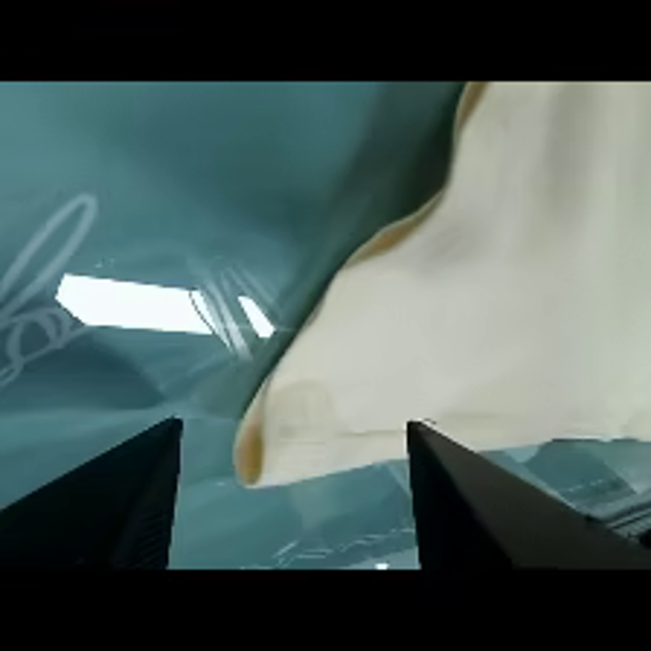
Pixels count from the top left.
point x=364, y=402 distance to camera: 23.7 cm
sensor-to-point x=126, y=405 distance: 17.7 cm
lens-to-point x=361, y=108 distance: 15.7 cm
point x=303, y=341 camera depth: 19.9 cm
